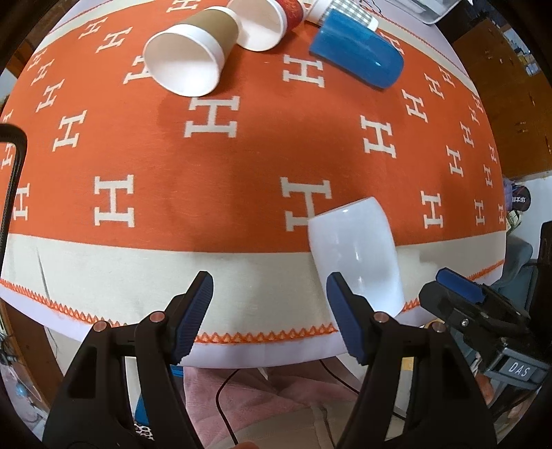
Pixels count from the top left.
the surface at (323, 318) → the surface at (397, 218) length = 132 millimeters.
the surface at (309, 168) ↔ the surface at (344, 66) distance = 142 millimeters.
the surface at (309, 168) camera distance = 187 millimeters.
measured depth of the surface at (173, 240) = 161 millimeters.
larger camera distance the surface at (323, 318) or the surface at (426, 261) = The surface at (426, 261).
